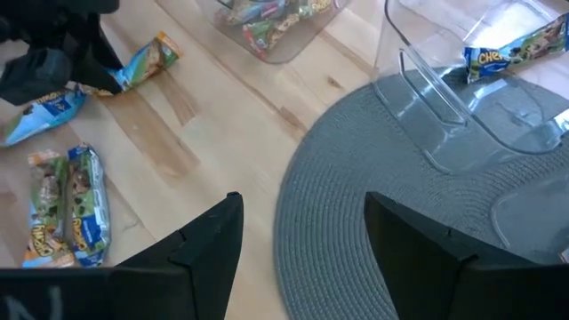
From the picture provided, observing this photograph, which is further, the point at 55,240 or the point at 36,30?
the point at 55,240

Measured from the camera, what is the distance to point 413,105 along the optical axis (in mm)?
320

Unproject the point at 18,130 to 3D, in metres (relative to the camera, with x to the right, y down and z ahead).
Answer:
(-0.303, -0.033, 0.327)

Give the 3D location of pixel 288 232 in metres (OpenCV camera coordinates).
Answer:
(0.005, 0.073, 0.291)

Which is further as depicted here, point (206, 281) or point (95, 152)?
point (95, 152)

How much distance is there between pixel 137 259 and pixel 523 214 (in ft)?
1.122

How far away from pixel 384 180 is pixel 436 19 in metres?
0.218

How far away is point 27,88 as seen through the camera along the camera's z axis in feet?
0.777

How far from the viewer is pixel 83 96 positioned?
0.353 metres

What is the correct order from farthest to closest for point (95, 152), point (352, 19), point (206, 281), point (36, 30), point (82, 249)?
point (352, 19), point (95, 152), point (82, 249), point (36, 30), point (206, 281)

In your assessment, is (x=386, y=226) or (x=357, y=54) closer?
(x=386, y=226)

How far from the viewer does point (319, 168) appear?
1.010ft

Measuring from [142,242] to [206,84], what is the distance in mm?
192

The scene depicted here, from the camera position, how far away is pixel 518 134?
0.986 ft

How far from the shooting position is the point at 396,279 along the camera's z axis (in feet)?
0.273

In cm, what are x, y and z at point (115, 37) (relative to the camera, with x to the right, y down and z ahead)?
(-22.6, -16.3, 38.4)

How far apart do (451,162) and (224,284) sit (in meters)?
0.289

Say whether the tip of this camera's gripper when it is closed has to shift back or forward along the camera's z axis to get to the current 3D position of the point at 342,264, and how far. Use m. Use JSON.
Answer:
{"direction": "forward", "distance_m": 0.169}

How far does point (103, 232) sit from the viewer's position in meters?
0.290

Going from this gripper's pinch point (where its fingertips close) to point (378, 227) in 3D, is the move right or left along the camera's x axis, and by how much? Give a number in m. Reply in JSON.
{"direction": "right", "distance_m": 0.020}

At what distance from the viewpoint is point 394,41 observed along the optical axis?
34.7 centimetres

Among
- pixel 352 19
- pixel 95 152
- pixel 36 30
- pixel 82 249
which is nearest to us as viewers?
pixel 36 30

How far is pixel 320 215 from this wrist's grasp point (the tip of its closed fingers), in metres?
0.190

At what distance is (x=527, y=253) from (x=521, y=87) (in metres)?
0.177

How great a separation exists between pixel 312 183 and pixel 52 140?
31.4 cm

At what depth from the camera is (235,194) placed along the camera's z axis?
305mm

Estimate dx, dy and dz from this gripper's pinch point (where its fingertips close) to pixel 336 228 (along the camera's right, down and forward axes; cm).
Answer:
(4.2, 5.0, 17.9)
